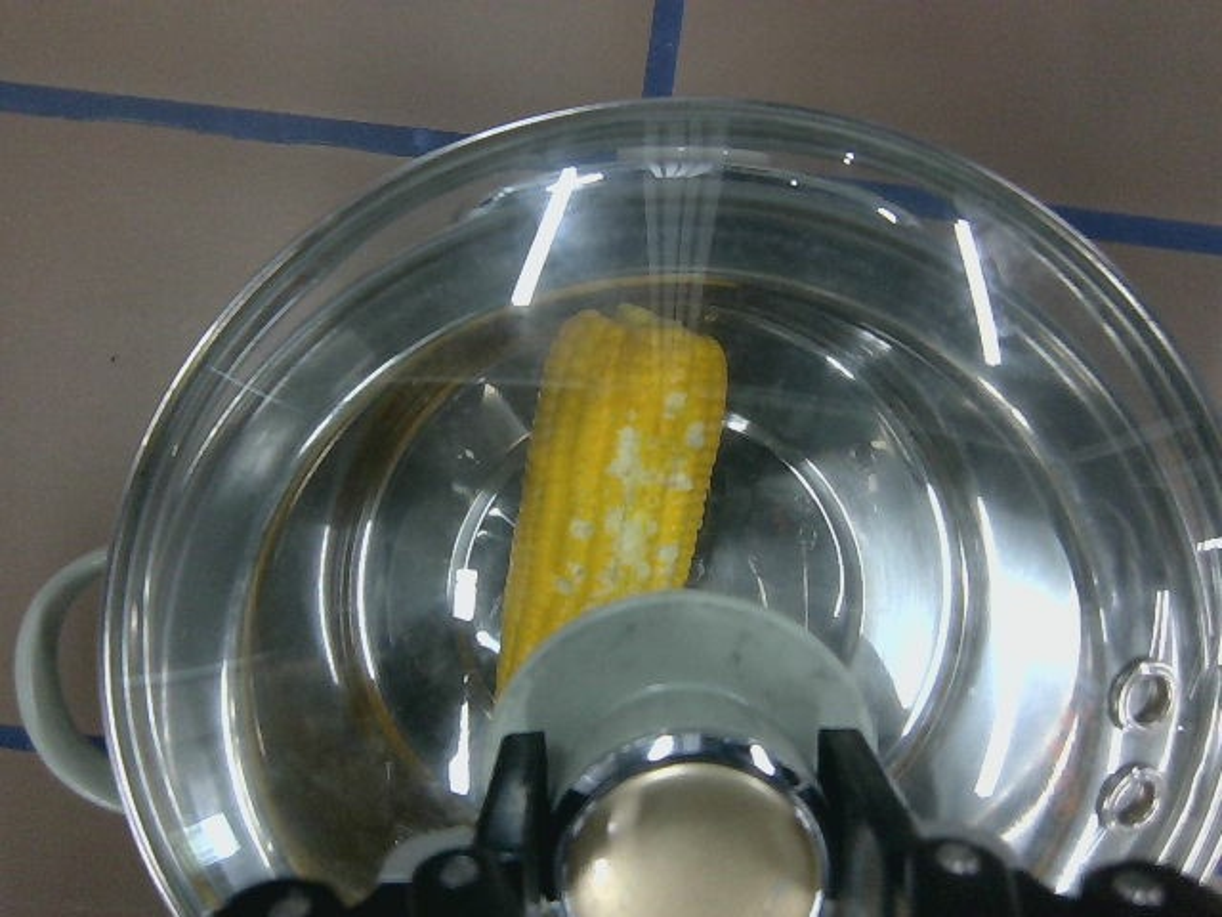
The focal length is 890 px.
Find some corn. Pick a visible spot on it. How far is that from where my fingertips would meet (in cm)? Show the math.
Where the fingertips would meet: pixel (680, 778), depth ≈ 16.0 cm
Corn: pixel (625, 434), depth ≈ 23.0 cm
Forward = object depth − fingertip depth = 23.0 − 16.0 = 7.0 cm
Right of the fingertips ≈ -0.9 cm
Down from the fingertips ≈ -6.4 cm
Distance = √(forward² + right² + down²) = √(7.0² + (-0.9)² + (-6.4)²) = 9.5 cm
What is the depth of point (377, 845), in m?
0.232
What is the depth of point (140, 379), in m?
0.320
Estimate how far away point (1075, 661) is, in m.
0.217
